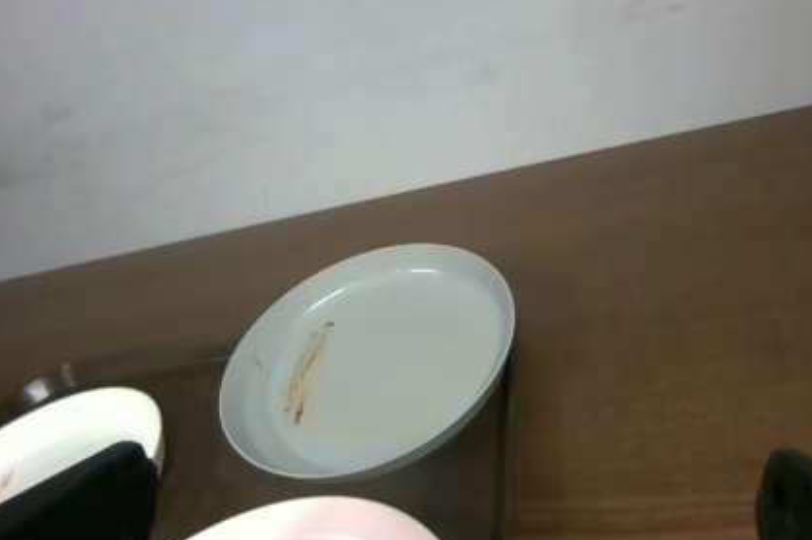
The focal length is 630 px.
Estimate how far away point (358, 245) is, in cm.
57.1
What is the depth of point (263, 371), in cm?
40.5
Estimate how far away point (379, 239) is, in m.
0.567
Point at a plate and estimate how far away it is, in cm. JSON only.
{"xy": [366, 362], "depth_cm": 40.1}
